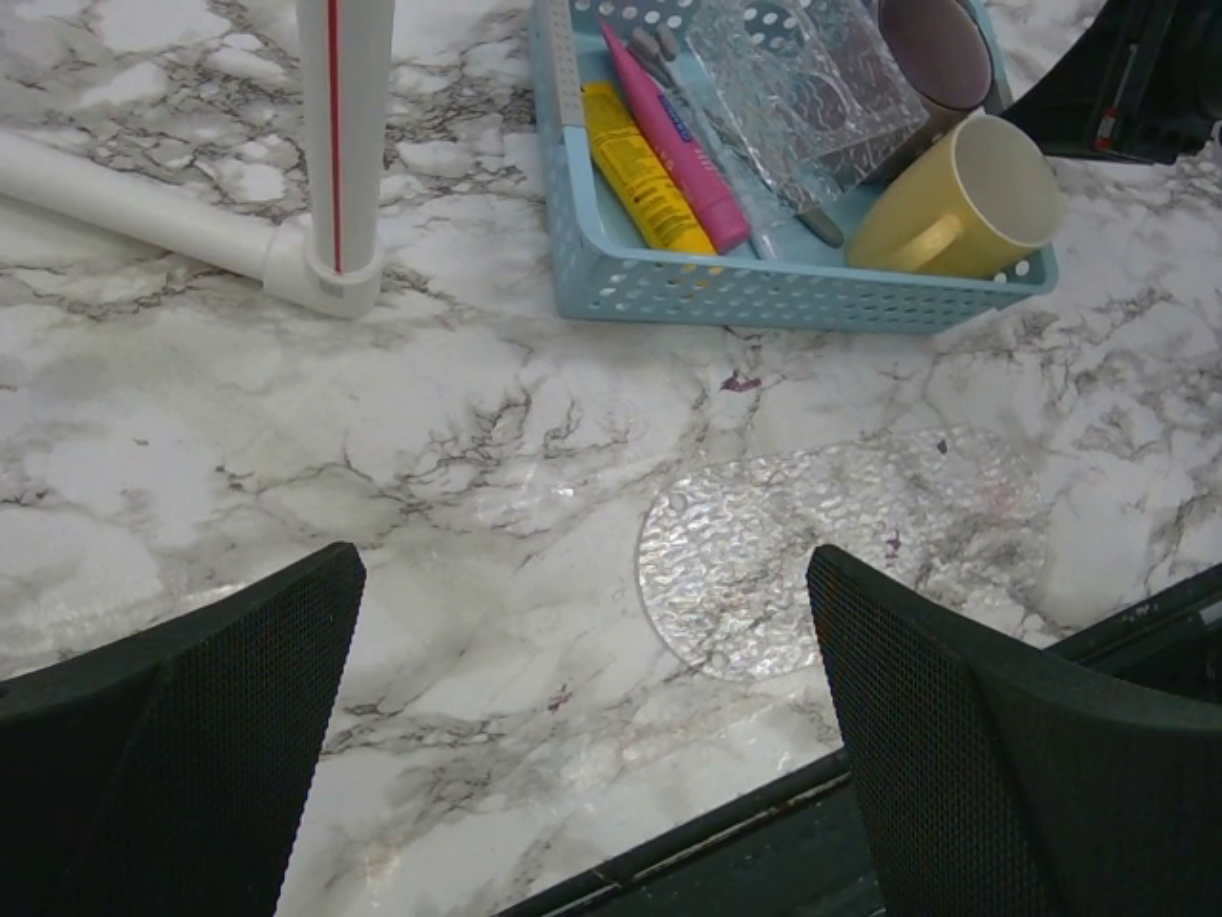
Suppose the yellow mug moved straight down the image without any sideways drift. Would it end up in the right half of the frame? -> yes
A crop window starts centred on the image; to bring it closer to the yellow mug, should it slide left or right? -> right
